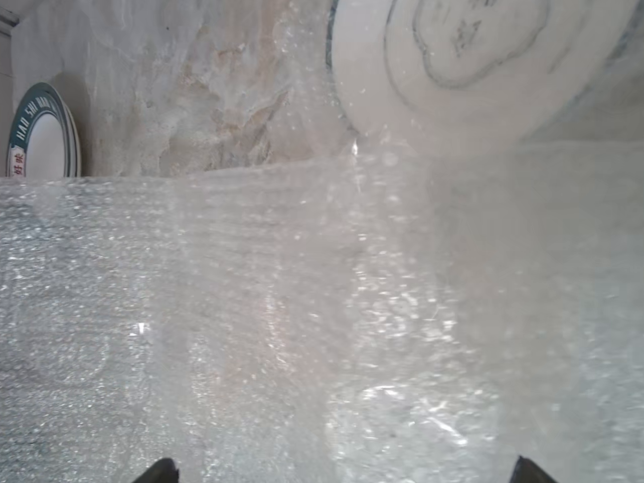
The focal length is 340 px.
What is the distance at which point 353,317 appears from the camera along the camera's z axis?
0.250 metres

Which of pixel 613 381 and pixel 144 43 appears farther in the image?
pixel 144 43

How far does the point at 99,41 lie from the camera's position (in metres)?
0.481

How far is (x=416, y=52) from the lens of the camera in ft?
0.780

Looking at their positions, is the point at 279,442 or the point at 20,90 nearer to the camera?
the point at 279,442

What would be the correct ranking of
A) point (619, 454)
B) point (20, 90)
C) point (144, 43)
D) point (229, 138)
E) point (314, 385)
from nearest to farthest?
point (619, 454)
point (314, 385)
point (229, 138)
point (144, 43)
point (20, 90)

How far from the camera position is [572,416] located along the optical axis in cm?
17.2

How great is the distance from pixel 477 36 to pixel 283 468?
1.099 feet

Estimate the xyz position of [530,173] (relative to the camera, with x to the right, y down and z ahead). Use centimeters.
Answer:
(12.3, -3.7, 19.4)

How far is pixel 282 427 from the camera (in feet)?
0.923

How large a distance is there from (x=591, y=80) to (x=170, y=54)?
15.33 inches

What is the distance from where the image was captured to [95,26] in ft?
1.600

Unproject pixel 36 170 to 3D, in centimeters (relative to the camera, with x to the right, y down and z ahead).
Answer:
(-41.5, -9.3, 53.3)

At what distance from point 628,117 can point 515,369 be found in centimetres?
14.1

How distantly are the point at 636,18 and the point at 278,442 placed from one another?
35.4cm

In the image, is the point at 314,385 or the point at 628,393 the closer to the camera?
the point at 628,393

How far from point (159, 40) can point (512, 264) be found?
42.3cm

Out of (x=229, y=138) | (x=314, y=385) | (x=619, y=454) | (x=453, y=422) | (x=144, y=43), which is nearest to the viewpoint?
(x=619, y=454)

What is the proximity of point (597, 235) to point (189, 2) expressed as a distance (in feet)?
1.369

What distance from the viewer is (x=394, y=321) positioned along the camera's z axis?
0.232 metres

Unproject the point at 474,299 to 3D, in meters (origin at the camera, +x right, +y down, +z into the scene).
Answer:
(0.097, 0.035, 0.205)

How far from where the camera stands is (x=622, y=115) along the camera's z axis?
0.566 feet

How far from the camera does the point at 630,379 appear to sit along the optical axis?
160 mm
